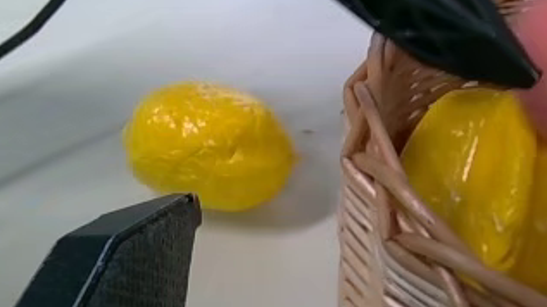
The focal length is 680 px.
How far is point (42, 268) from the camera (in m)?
0.072
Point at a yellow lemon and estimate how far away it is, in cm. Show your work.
Pixel: (206, 140)
Endpoints: (131, 119), (290, 172)
Size in pixels = sqrt((290 - 131)**2 + (172 - 119)**2) = 168 px
True size ~ 6.8 cm
Depth = focal length * true size / size in pixels = 680 * 6.8 / 168 = 27.5 cm
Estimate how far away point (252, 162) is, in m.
0.277
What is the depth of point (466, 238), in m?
0.213
